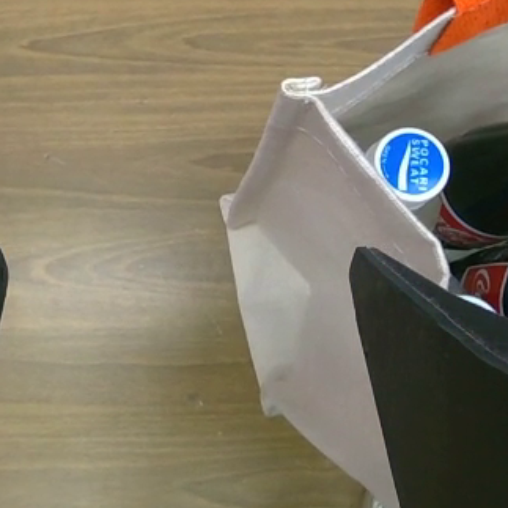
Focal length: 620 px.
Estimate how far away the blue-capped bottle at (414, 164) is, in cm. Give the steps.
True span: about 3.0 cm
Edges: (387, 134), (440, 193)
Span in the image = sqrt((440 - 387)^2 + (193 - 134)^2) = 79 px
Depth = focal length * true span / span in the image = 620 * 3.0 / 79 = 23.5 cm
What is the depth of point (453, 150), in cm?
29.3
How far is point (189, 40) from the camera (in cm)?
46.7
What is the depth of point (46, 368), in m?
0.418
